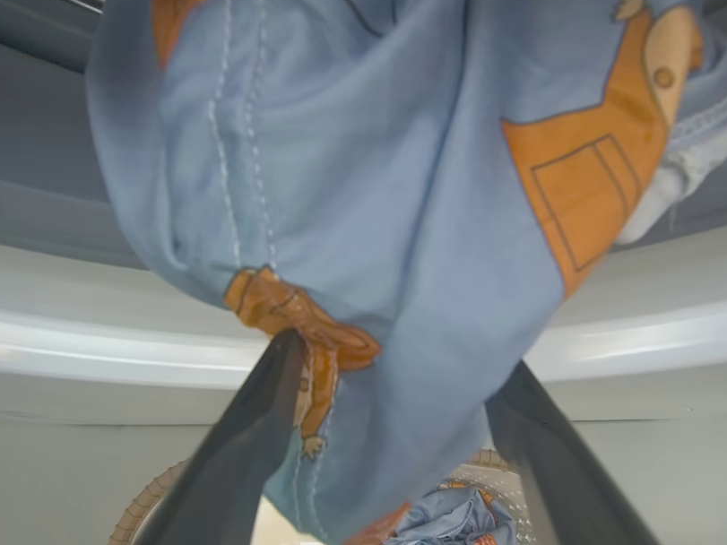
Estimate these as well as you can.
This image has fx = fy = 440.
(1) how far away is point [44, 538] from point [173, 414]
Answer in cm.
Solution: 12.3
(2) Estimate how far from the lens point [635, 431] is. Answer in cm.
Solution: 40.5
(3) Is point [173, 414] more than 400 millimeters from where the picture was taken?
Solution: No.
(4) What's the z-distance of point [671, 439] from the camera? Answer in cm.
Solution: 40.6
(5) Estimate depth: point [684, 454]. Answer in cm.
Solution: 40.2
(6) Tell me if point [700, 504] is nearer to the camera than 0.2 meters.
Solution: No.
